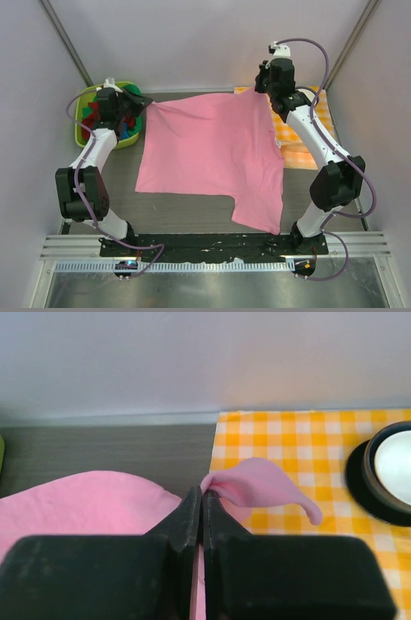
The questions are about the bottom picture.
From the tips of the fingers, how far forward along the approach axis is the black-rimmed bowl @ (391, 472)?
0.151 m.

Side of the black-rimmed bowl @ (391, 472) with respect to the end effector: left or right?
Right.

